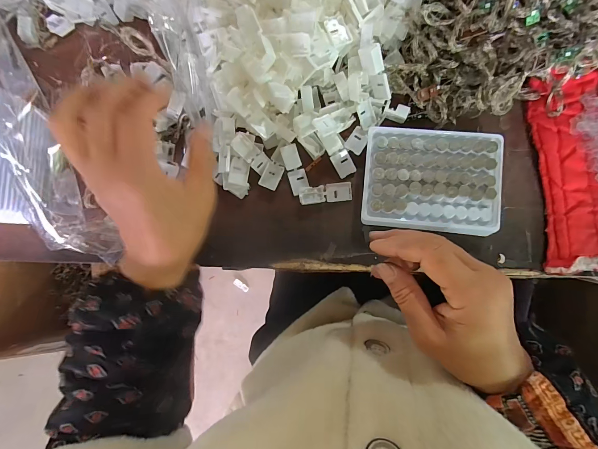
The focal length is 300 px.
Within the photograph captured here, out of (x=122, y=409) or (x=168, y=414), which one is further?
(x=168, y=414)

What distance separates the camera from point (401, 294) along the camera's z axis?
0.214m

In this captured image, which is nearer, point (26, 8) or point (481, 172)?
point (481, 172)

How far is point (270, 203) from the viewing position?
1.088 ft

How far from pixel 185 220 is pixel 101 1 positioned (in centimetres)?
33.1

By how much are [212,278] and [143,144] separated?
0.940 m

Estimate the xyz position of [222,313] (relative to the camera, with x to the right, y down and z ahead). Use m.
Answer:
(-0.266, 0.312, 1.072)

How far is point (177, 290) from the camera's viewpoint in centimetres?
24.7

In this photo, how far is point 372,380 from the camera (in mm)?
241

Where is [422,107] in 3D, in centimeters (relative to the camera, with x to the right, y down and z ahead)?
(13.0, -12.2, 30.4)

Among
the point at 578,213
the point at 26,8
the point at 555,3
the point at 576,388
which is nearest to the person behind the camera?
the point at 576,388

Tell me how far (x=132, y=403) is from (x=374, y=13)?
396 mm

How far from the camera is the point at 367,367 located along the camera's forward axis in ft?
0.835

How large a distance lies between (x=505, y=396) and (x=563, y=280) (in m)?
0.720

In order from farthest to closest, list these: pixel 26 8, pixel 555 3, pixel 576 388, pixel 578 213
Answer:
1. pixel 26 8
2. pixel 578 213
3. pixel 555 3
4. pixel 576 388

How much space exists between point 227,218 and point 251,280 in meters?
0.749

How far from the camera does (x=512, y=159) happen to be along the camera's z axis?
11.89 inches

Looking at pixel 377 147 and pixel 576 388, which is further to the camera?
pixel 377 147

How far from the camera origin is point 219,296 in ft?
3.540

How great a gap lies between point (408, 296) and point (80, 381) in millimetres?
264

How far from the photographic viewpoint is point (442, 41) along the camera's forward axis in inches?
10.70

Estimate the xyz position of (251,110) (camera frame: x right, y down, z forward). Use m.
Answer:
(-0.045, -0.110, 0.289)

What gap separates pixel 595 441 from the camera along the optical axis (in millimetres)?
185
